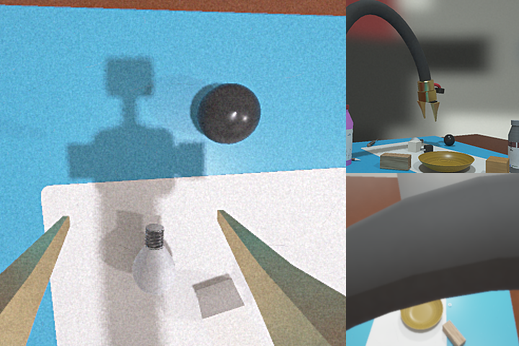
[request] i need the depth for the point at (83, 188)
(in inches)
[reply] 8.6 in
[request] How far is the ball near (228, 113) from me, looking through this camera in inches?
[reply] 6.7 in
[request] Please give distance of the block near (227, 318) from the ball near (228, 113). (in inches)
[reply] 6.4 in
